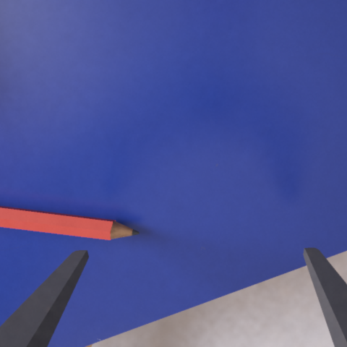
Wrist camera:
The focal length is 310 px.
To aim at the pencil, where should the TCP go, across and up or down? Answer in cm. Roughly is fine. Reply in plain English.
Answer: Jog 7 cm left and 1 cm up.
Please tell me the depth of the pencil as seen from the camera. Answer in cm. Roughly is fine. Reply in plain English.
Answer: Somewhere near 15 cm.
